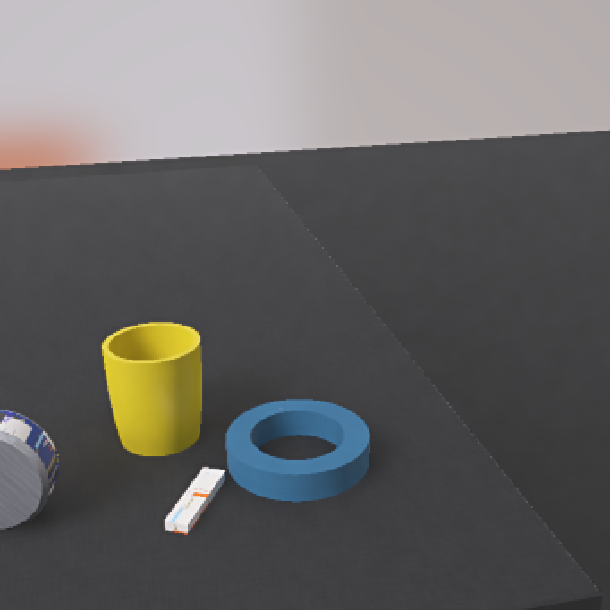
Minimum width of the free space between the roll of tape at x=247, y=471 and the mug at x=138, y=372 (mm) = 31 mm
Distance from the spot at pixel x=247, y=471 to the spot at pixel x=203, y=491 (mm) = 37 mm
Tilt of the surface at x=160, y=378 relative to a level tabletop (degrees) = 89°
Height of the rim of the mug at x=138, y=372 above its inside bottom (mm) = 82 mm
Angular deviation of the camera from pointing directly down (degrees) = 68°
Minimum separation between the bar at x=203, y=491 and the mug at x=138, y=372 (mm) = 42 mm
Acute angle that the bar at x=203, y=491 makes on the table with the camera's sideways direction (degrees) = 73°
